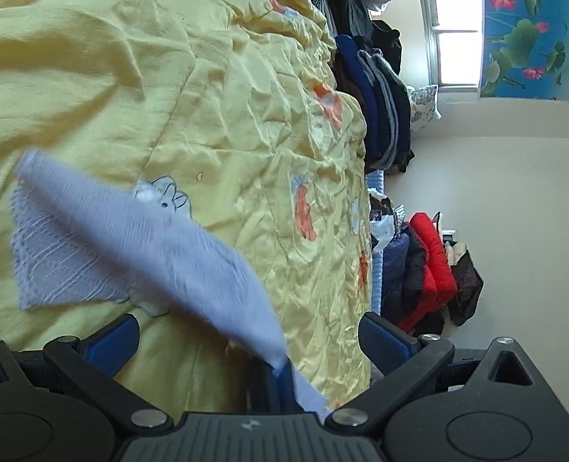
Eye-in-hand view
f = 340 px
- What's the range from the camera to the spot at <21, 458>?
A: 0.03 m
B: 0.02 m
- A
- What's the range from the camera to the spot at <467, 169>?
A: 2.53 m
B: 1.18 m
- A
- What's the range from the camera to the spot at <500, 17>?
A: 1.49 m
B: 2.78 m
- A
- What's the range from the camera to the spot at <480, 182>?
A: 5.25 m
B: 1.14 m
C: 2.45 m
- C
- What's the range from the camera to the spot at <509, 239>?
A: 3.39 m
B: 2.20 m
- B
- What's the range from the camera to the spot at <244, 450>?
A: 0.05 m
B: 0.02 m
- A
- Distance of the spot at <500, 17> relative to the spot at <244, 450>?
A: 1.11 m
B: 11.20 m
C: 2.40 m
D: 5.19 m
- C
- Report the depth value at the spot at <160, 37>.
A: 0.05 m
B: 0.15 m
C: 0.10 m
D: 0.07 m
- B
